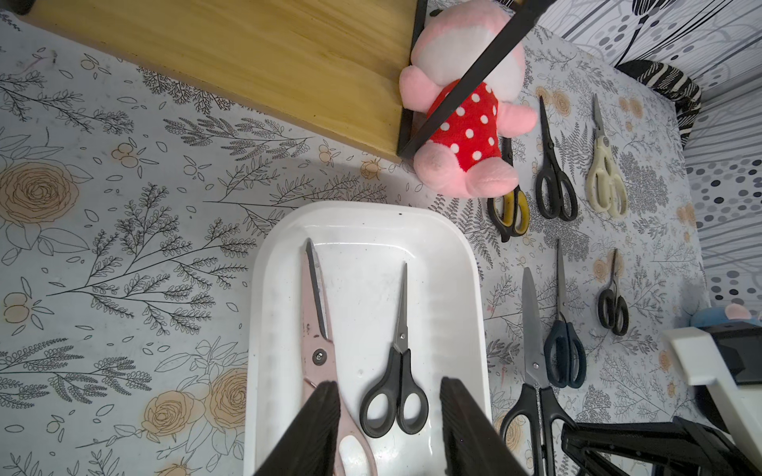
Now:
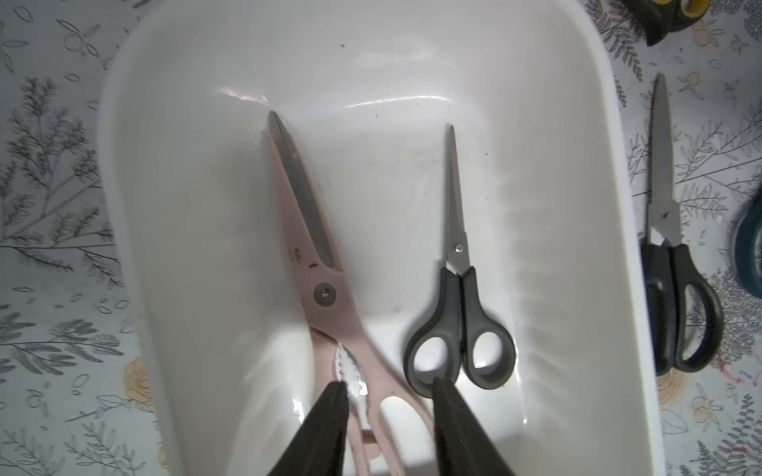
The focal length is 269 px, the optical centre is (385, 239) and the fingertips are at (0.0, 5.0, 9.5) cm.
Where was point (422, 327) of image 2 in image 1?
[375, 386]
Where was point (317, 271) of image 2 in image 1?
[318, 340]
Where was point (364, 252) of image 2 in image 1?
[346, 331]
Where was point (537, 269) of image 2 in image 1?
[443, 355]
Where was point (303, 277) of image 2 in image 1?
[308, 343]
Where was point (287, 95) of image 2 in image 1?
[321, 232]
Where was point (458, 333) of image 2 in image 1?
[396, 393]
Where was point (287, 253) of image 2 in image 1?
[301, 325]
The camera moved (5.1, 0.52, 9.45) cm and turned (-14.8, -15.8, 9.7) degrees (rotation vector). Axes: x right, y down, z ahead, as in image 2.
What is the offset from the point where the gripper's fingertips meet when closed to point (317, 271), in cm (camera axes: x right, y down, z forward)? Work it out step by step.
In image 1: (318, 340)
Lens distortion: small
Corrected for the turn = (318, 340) rotated by (14.8, 15.8, -9.7) degrees = (406, 268)
Shift in x = 406 - 317 = 89 px
Pixels from centre = 406 - 385 = 21 px
Depth = (focal length * move right - pixels from centre * move ahead) / shift = (269 * 5.1 - 21 * 9.45) / 89 = (1371.9 - 198.45) / 89 = 1173.45 / 89 = 13.2 cm
Right of the camera = (x - centre x) * depth / focal length = (317 - 385) * 13.2 / 269 = -3.3 cm
Down from the camera = (y - centre y) * depth / focal length = (271 - 239) * 13.2 / 269 = 1.6 cm
From the fingertips = (right, down, depth) - fingertips = (-3.3, 1.6, 13.2) - (0.0, 5.0, 9.5) = (-3.3, -3.4, 3.7) cm
Between the fingers? no
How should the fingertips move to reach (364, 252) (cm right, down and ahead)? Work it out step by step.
In image 1: (346, 331)
Lens distortion: small
Corrected for the turn = (346, 331) rotated by (14.8, 15.8, -9.7) degrees = (430, 257)
Shift in x = 430 - 364 = 66 px
Pixels from centre = 430 - 385 = 45 px
Depth = (focal length * move right - pixels from centre * move ahead) / shift = (269 * 5.1 - 45 * 9.45) / 66 = (1371.9 - 425.25) / 66 = 946.65 / 66 = 14.3 cm
Right of the camera = (x - centre x) * depth / focal length = (364 - 385) * 14.3 / 269 = -1.1 cm
Down from the camera = (y - centre y) * depth / focal length = (252 - 239) * 14.3 / 269 = 0.7 cm
From the fingertips = (right, down, depth) - fingertips = (-1.1, 0.7, 14.3) - (0.0, 5.0, 9.5) = (-1.1, -4.3, 4.8) cm
Between the fingers? no
